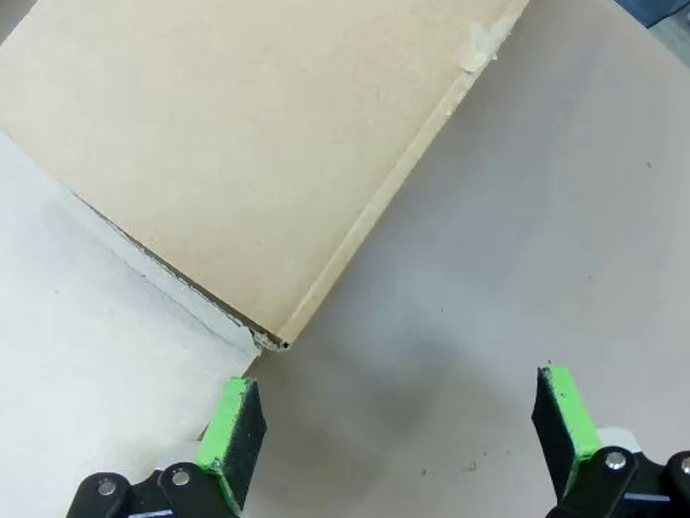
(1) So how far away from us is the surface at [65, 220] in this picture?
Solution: 15.0 centimeters
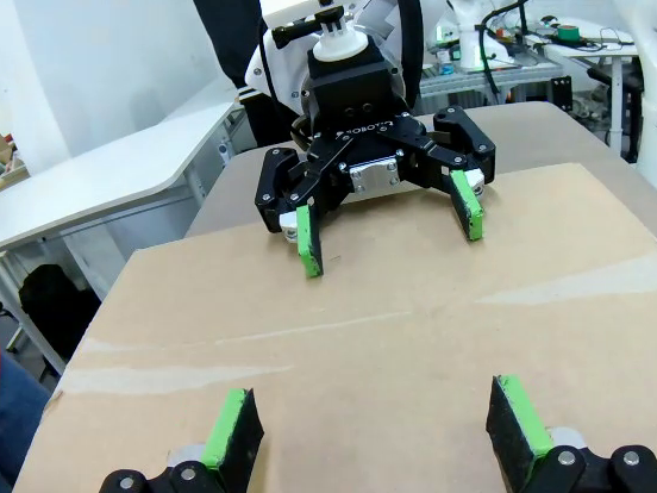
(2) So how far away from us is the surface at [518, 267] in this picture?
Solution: 19.9 centimeters
